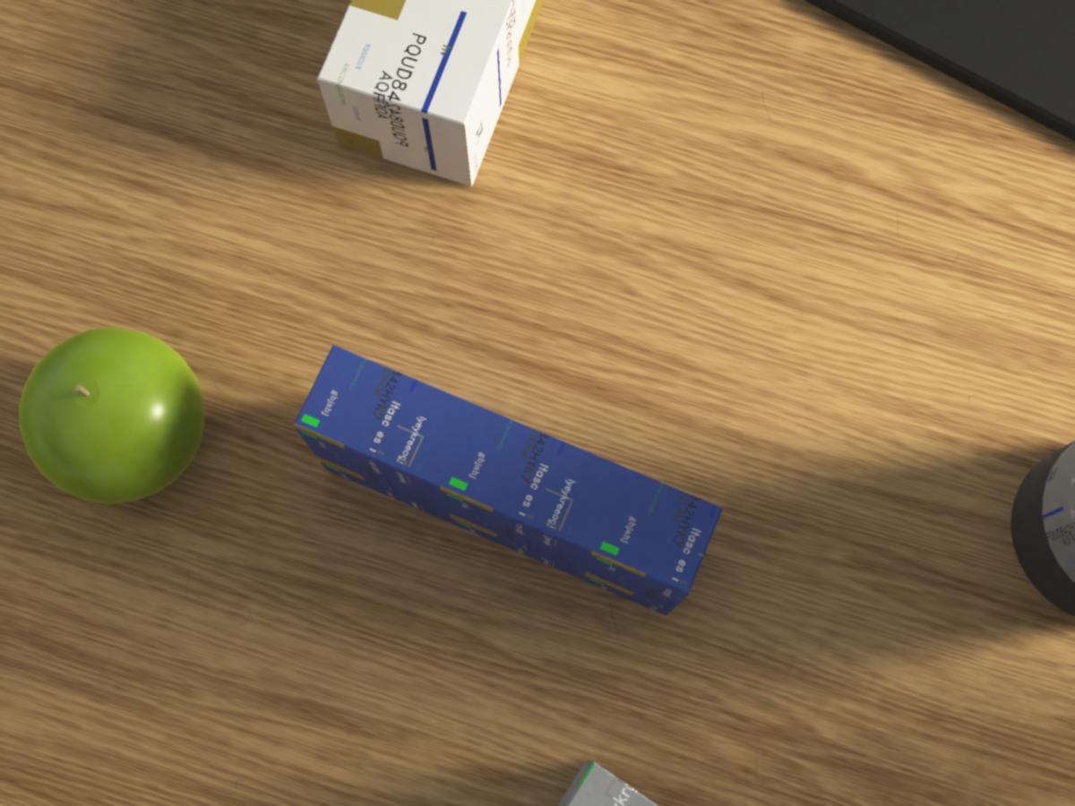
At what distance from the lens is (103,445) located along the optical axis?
55.6 centimetres

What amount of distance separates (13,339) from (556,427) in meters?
0.275

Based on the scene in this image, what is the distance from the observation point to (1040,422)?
632mm

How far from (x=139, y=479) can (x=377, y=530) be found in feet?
0.374

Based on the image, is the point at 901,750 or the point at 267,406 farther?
the point at 267,406

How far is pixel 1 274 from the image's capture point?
65.0cm

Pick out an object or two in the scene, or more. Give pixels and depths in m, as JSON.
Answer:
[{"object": "box", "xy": [506, 481], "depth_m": 0.531}]

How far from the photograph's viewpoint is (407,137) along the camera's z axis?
0.631m

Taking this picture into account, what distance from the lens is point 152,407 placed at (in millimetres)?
563

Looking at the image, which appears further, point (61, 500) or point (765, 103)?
point (765, 103)

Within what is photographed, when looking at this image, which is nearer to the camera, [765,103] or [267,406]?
[267,406]

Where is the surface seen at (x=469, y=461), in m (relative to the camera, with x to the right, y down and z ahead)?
(-0.028, 0.024, 0.533)

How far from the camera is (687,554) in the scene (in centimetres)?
52.3

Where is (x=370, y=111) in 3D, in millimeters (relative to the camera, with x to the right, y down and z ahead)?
(-80, -140, 617)

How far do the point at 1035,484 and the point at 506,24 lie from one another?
1.087ft

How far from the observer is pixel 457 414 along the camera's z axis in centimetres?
53.8

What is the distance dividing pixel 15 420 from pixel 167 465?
0.107 m

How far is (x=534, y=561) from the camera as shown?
2.012 ft
